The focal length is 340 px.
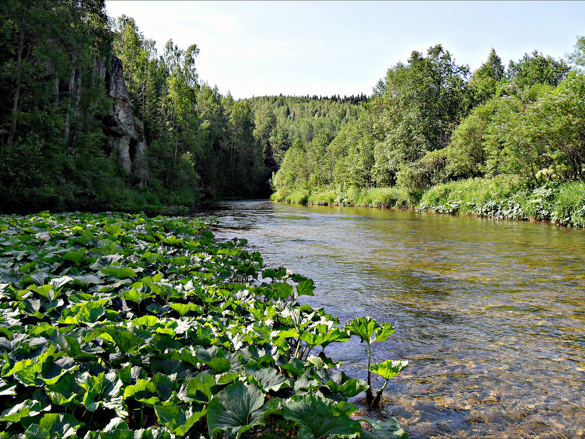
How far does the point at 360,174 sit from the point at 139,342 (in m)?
41.9

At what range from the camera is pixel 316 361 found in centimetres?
223

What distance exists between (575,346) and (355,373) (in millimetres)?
2491

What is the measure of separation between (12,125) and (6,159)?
1.91 m

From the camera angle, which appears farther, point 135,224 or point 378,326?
point 135,224

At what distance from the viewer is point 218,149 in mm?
62744

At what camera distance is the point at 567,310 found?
465cm

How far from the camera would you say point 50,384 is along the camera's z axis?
165cm

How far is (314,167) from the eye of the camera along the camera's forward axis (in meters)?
53.9

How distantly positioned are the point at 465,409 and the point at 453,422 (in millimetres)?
230

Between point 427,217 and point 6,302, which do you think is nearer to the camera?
point 6,302

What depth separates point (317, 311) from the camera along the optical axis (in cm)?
307

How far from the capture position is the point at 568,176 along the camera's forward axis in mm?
18224

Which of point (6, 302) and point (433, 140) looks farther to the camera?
point (433, 140)

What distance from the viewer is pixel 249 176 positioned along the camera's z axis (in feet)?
222

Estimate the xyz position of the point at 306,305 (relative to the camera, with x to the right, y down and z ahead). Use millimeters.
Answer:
(132, 828, 3303)

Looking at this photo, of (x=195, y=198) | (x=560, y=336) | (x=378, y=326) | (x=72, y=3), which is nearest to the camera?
(x=378, y=326)

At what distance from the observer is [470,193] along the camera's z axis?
2312cm

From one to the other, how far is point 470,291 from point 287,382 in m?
4.72

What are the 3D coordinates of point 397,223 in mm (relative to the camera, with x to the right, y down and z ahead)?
(5310, 176, 17279)

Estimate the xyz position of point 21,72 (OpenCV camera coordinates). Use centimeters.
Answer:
(-1092, -594, 1377)

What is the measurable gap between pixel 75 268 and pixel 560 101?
67.5 ft

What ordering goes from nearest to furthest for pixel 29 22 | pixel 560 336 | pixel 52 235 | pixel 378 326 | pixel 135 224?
pixel 378 326 < pixel 560 336 < pixel 52 235 < pixel 135 224 < pixel 29 22
